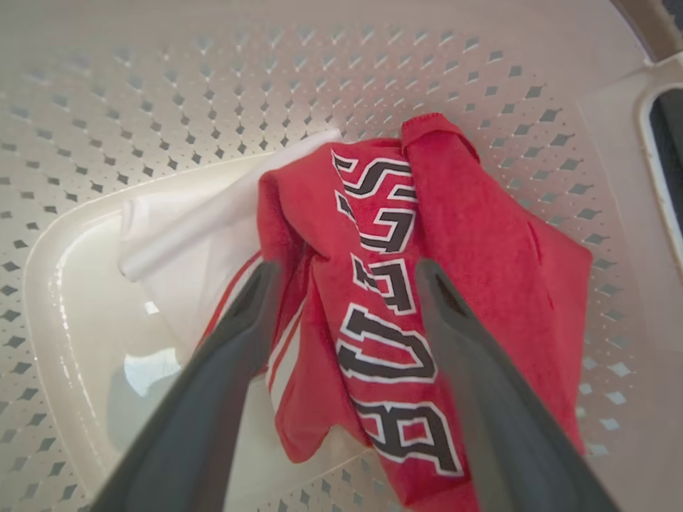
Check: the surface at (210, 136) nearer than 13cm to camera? no
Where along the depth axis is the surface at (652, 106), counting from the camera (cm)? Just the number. 11.7
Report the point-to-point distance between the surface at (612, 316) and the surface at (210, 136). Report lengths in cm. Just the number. 21.2
